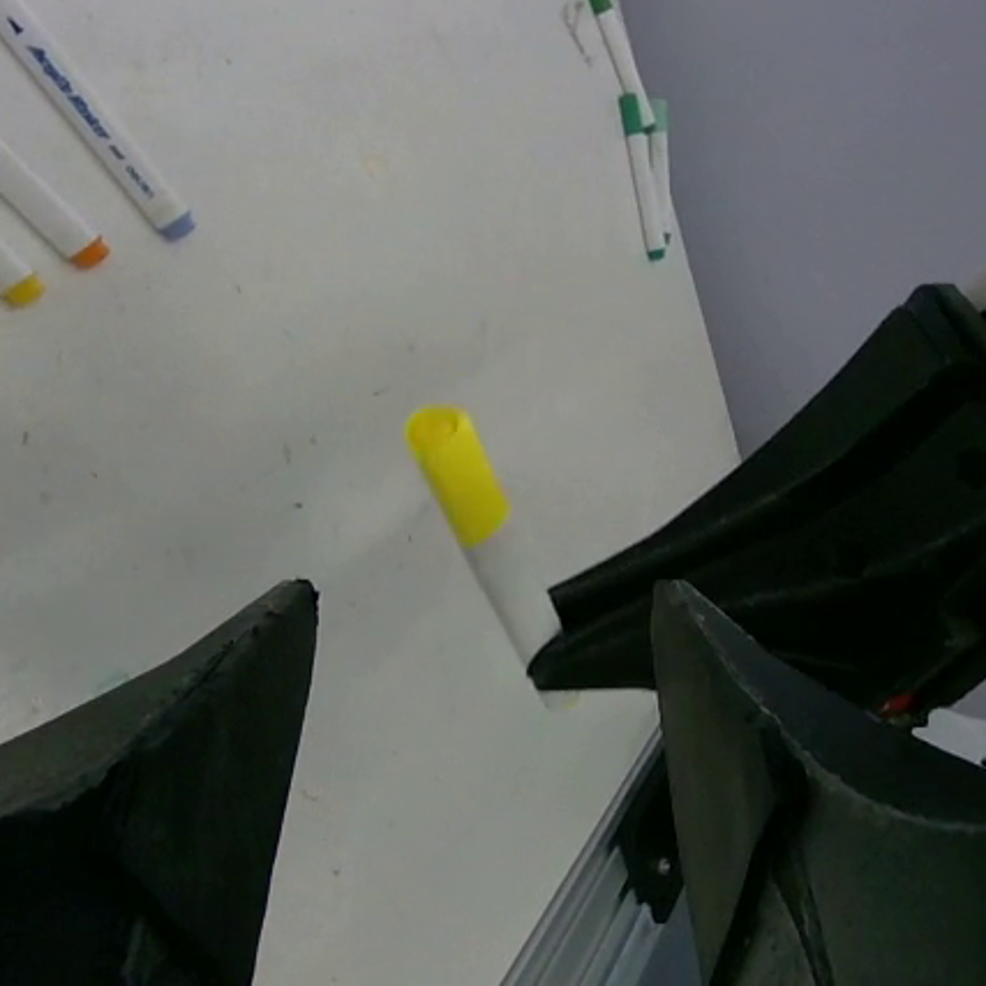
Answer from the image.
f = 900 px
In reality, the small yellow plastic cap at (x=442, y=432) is 0.5 inches wide.
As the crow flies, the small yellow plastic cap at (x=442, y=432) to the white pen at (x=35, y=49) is 8.6 inches.
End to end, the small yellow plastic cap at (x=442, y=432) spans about 1.1 inches.
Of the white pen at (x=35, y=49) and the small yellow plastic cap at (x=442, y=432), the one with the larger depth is the white pen.
